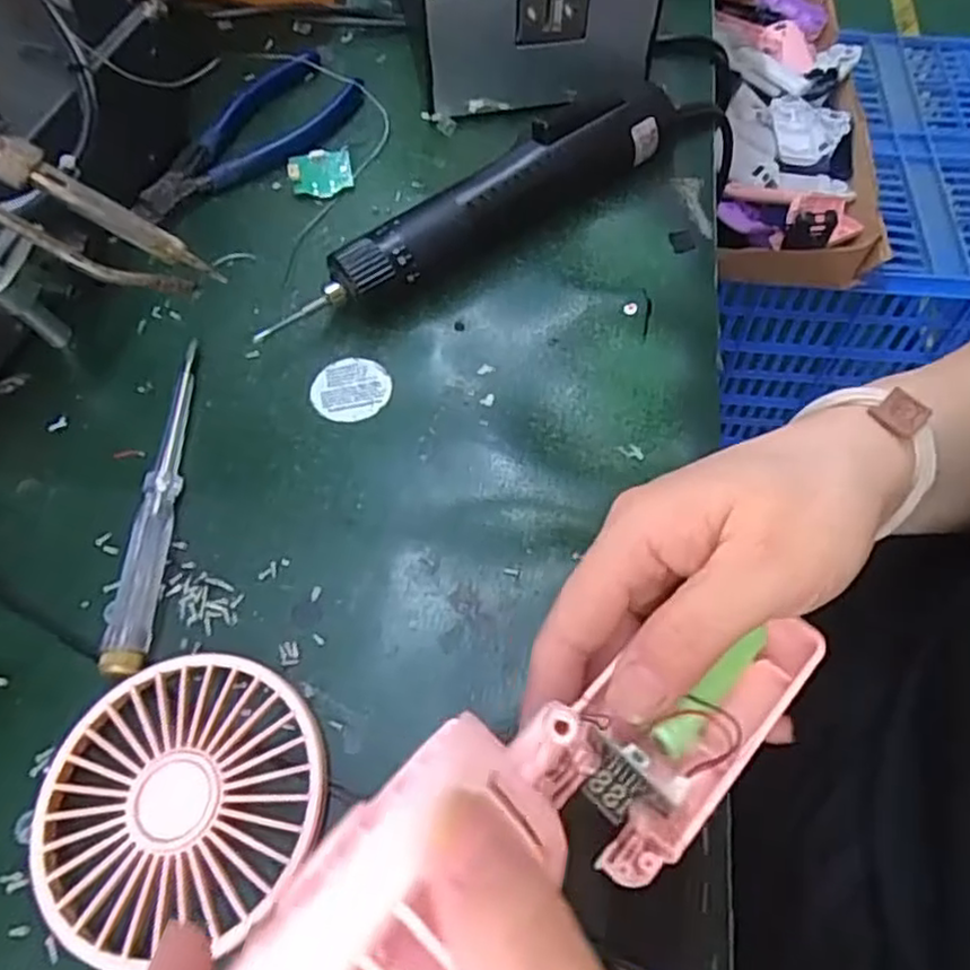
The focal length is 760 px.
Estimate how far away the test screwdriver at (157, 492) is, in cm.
30.1
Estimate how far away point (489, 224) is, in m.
0.35
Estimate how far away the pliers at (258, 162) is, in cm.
40.6
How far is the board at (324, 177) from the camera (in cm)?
39.3
